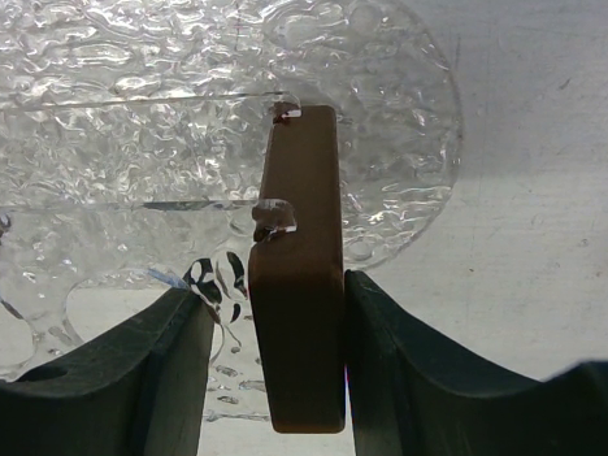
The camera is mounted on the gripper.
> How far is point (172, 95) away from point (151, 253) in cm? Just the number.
6.3
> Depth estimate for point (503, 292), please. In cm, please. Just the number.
20.9
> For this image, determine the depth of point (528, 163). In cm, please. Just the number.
17.6
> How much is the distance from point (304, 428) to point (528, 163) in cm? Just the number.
11.5
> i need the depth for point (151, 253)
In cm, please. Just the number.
12.7
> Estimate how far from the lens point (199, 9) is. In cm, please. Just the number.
15.1
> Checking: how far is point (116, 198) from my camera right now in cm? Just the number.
18.5
